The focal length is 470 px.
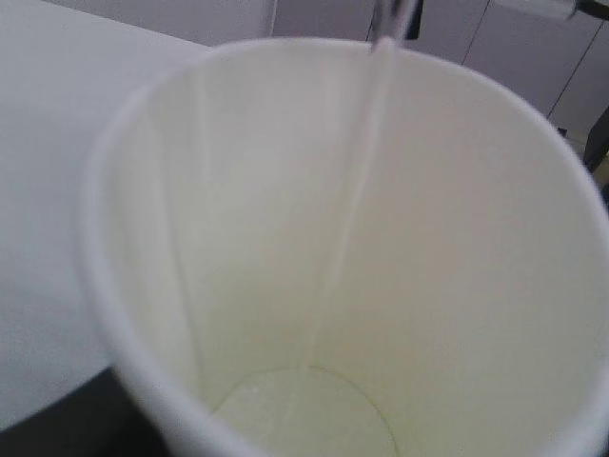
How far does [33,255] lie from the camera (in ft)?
0.807

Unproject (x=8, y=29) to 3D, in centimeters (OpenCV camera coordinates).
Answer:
(-28.1, -17.4, 44.7)

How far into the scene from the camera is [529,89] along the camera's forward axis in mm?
1792

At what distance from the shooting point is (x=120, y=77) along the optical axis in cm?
42.1

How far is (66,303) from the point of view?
22.6 centimetres

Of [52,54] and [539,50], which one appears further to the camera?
[539,50]

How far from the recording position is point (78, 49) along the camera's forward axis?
44.9 centimetres

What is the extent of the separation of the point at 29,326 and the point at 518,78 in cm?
189.0

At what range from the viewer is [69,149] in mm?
324

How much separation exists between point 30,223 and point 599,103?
2.037m

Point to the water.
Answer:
(367,172)

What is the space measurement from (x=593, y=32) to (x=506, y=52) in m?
0.283

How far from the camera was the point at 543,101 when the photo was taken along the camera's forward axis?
182.1 cm

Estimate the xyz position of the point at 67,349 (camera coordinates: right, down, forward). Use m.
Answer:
(-0.105, 0.060, 0.208)

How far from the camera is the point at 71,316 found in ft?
0.727

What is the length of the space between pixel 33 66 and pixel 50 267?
0.245 meters

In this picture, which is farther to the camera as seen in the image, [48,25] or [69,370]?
[48,25]

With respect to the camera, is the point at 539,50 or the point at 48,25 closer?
the point at 48,25
